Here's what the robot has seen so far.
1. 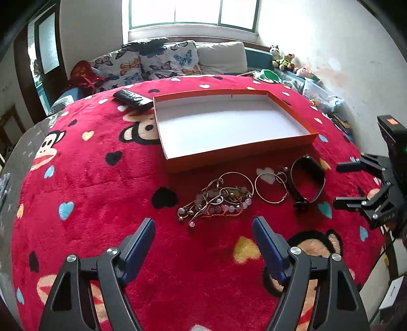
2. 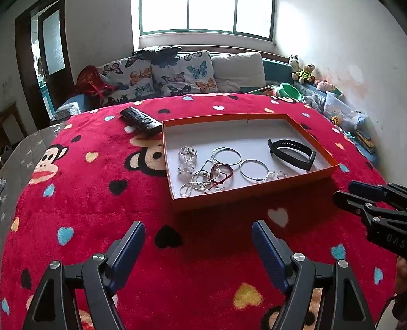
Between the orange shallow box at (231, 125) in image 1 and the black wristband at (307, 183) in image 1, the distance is 172 mm.
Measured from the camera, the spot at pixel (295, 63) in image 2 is 1722 mm away.
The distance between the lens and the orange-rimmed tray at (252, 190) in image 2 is 211 mm.
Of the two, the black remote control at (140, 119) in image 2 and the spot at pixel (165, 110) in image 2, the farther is the spot at pixel (165, 110) in image 2.
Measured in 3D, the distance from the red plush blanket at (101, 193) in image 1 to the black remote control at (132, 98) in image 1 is 251 mm.
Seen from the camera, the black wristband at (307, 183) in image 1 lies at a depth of 211 mm.
